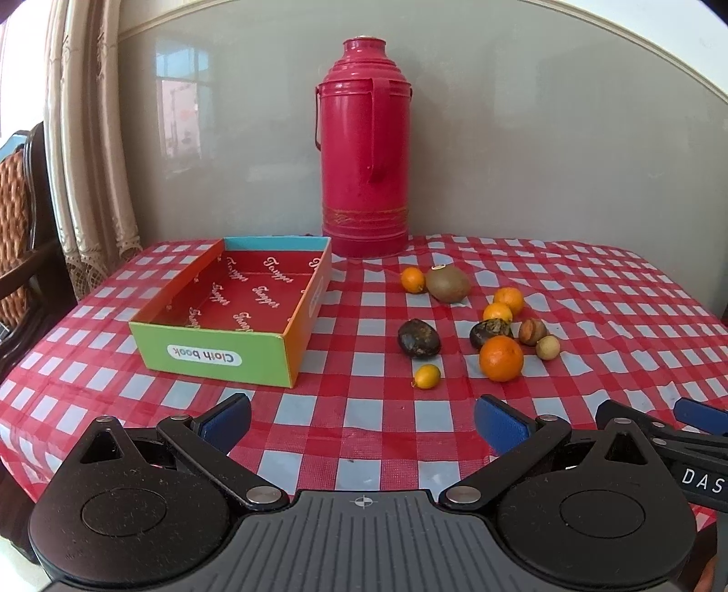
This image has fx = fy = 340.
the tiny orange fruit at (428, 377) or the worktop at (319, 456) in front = the worktop
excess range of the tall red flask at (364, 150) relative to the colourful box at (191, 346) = 18 centimetres
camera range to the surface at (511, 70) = 49 centimetres
